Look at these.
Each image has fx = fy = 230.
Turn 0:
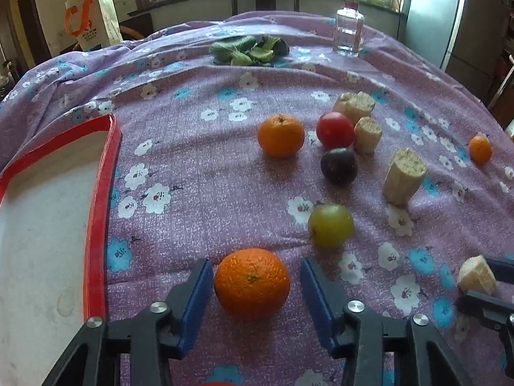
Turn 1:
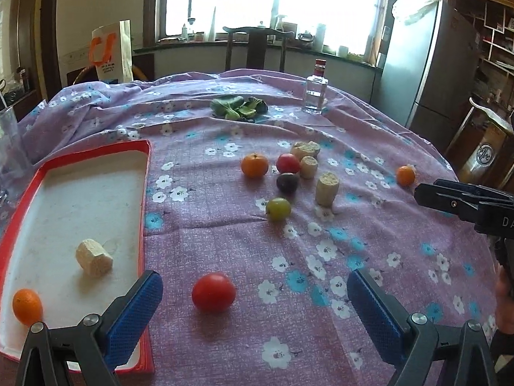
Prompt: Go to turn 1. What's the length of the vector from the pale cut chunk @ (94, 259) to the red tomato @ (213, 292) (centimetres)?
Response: 11.4

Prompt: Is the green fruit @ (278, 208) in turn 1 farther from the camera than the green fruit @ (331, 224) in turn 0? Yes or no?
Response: yes

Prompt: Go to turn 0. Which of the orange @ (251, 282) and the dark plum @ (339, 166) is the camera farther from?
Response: dark plum

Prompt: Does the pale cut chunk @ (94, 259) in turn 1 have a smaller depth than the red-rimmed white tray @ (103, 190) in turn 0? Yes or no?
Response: no

